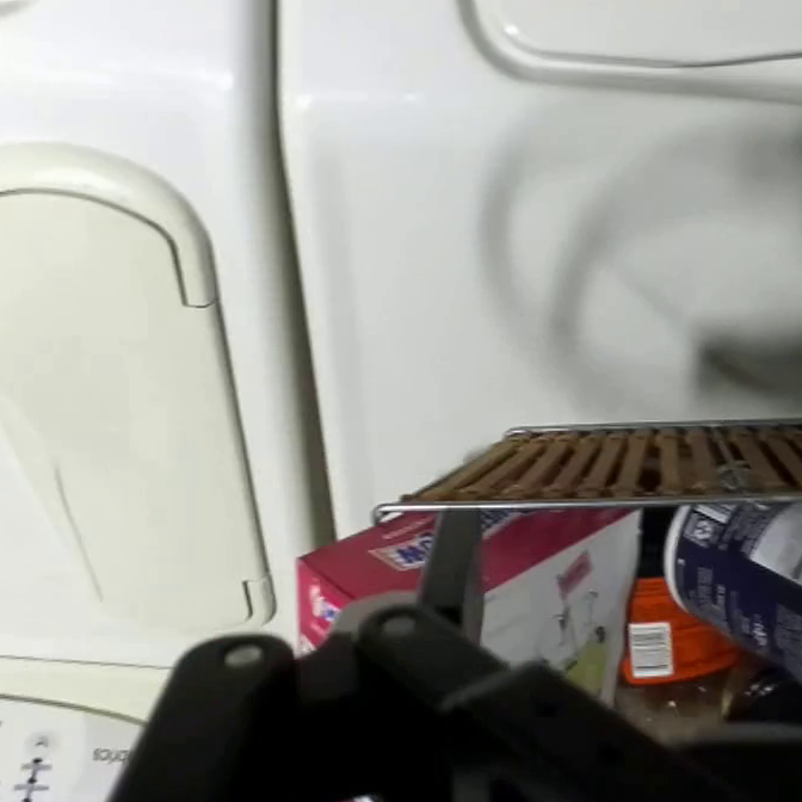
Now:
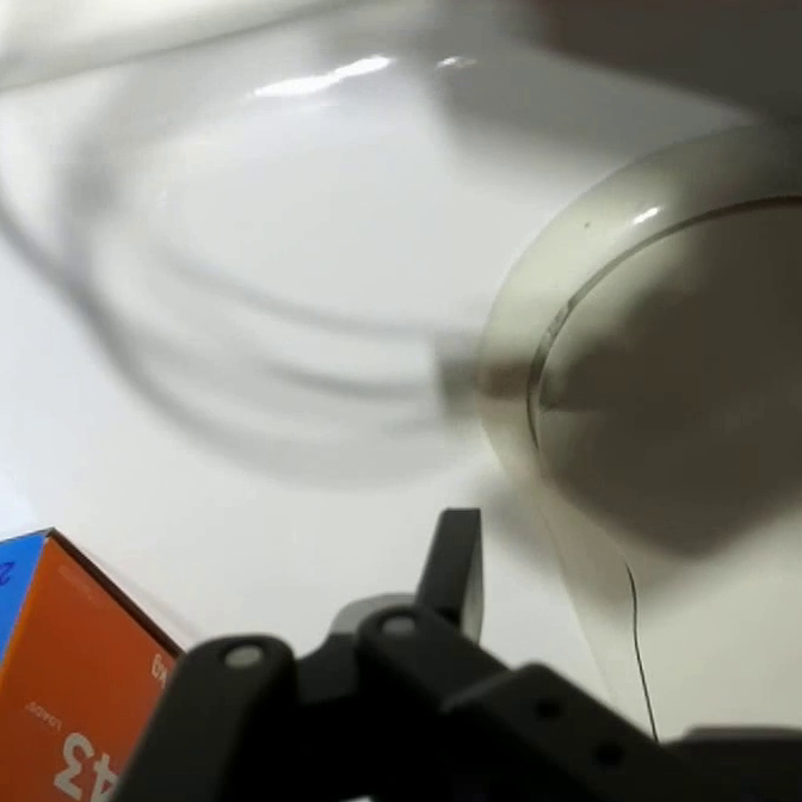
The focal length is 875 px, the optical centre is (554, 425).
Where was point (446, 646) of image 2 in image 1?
on the gripper
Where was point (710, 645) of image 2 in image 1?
[126, 520]
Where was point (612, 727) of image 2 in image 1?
on the gripper
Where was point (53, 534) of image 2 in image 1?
out of view
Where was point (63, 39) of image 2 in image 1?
out of view
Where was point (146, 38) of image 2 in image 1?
out of view
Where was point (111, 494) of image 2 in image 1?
out of view
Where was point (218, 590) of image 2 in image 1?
out of view
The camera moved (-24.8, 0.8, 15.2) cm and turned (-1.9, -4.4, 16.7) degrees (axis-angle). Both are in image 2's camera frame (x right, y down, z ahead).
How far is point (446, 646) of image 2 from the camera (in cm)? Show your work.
In image 1: it moves with the camera, so can't triangulate
Depth ≈ 11.2 cm
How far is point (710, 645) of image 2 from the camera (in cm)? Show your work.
In image 1: (126, 520)
Lens distortion: small
With the camera's turn undone = (126, 520) rotated by (1.9, 4.4, -16.7) degrees = (246, 594)
Parallax in x = 246 - 710 = -464 px
Pixels from centre = 246 - 554 = -308 px
Depth = (focal length * move right - pixels from centre * move ahead) / parallax = (875 * (-24.8) - (-308) * 15.2) / (-464) = (-21700 - (-4681.6)) / (-464) = -17018.4 / (-464) = 36.7 cm
